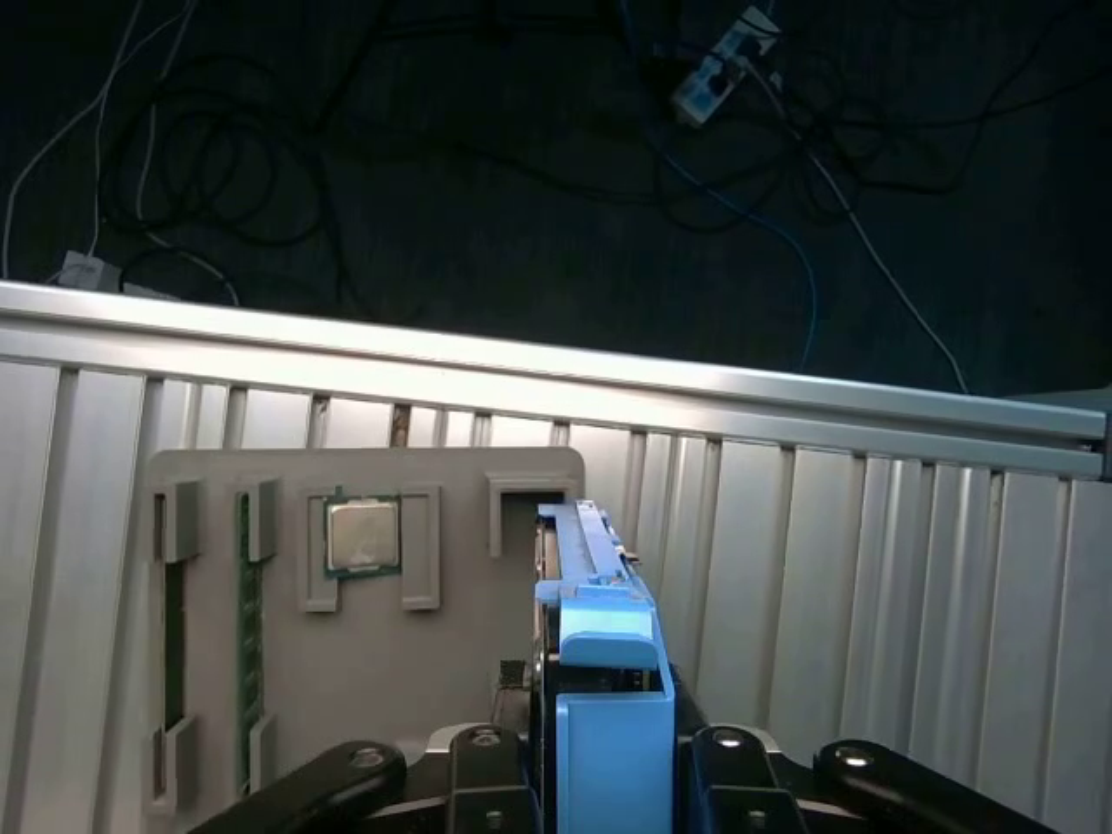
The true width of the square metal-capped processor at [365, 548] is 3.2 cm.
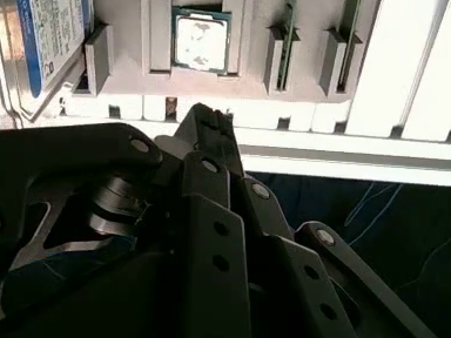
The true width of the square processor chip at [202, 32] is 3.3 cm.
